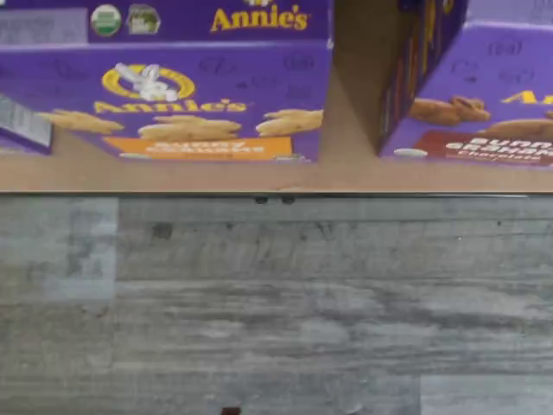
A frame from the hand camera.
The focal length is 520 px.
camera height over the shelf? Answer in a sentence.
The camera is at 36.6 centimetres.

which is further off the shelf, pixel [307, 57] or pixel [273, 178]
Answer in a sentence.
It's pixel [307, 57].

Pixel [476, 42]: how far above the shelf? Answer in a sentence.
Its height is 19.0 centimetres.

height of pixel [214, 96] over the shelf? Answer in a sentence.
It's 15.6 centimetres up.

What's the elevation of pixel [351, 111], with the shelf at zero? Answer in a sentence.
Its height is 0.0 centimetres.

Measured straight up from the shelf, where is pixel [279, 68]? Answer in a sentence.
Its height is 18.3 centimetres.

